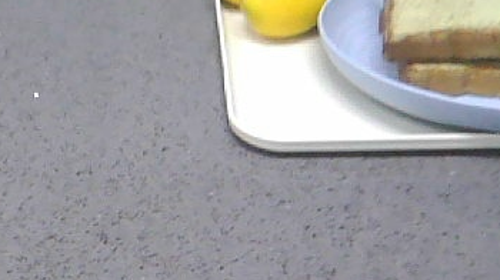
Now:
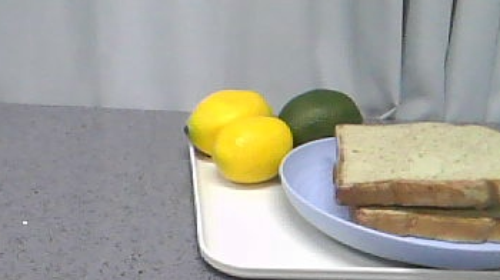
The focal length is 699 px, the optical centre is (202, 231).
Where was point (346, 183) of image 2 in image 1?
[396, 35]
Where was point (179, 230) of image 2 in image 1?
[205, 97]
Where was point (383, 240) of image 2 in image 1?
[437, 103]
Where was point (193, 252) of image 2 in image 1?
[222, 123]
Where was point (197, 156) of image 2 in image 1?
[224, 7]
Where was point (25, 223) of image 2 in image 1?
[35, 96]
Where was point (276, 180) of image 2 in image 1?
[314, 33]
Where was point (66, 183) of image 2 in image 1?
[79, 46]
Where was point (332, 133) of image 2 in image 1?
out of view
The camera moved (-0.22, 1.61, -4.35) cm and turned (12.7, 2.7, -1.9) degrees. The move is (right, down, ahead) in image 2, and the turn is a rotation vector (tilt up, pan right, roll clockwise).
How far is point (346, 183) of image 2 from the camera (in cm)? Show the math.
Match in image 1: (396, 35)
Lens distortion: small
Corrected for the turn = (396, 35) rotated by (-12.7, -2.7, 1.9) degrees = (358, 202)
Shift in y = 202 − 183 = 19 px
Pixels from centre = 202 − 231 = -29 px
Depth = (focal length × move down − pixels from centre × move ahead) ÷ shift = (699 × 1.61 − (-29) × (-4.35)) ÷ 19 = (1125.39 − 126.15) ÷ 19 = 999.24 ÷ 19 = 52.6 cm
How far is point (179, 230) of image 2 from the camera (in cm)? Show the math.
Match in image 1: (205, 97)
Lens distortion: small
Corrected for the turn = (205, 97) rotated by (-12.7, -2.7, 1.9) degrees = (174, 253)
Shift in y = 253 − 230 = 23 px
Pixels from centre = 253 − 231 = 22 px
Depth = (focal length × move down − pixels from centre × move ahead) ÷ shift = (699 × 1.61 − 22 × (-4.35)) ÷ 23 = (1125.39 − (-95.7)) ÷ 23 = 1221.09 ÷ 23 = 53.1 cm
